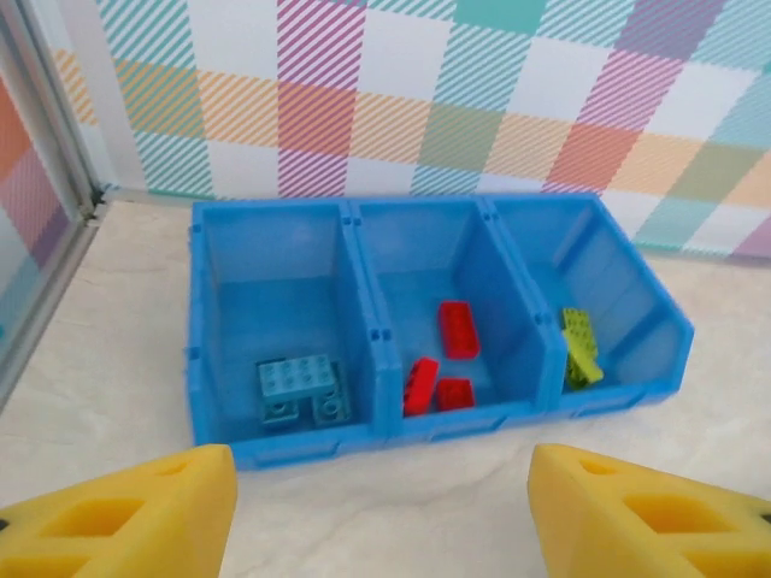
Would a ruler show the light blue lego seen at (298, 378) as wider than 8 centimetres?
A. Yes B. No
B
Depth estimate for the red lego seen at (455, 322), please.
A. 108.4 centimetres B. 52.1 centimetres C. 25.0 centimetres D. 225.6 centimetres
B
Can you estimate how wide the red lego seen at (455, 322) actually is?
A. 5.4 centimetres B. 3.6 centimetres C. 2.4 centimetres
B
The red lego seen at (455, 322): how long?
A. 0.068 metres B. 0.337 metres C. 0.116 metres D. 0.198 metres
A
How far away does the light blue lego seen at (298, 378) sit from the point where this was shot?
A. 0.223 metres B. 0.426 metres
B
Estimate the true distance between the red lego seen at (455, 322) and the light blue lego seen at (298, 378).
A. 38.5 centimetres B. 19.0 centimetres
B
